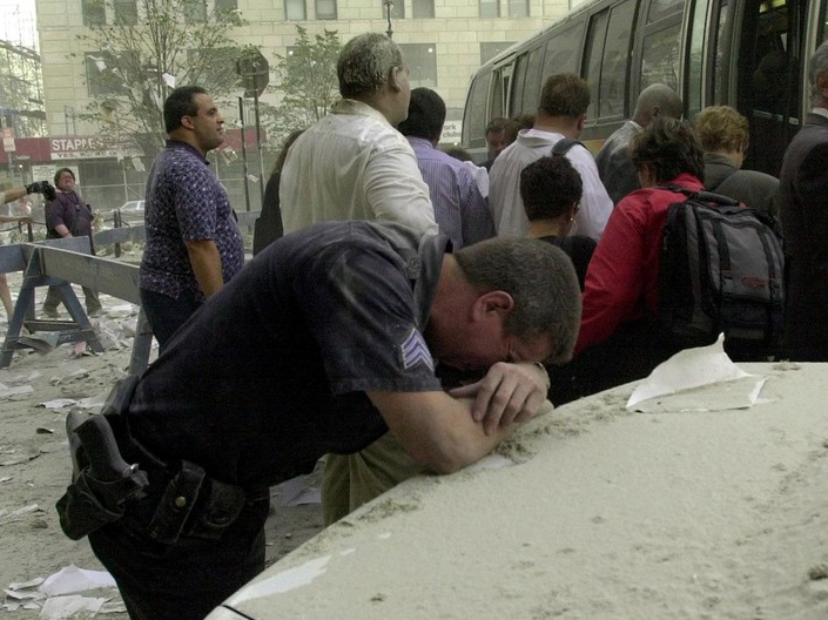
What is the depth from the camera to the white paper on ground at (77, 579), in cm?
455.1
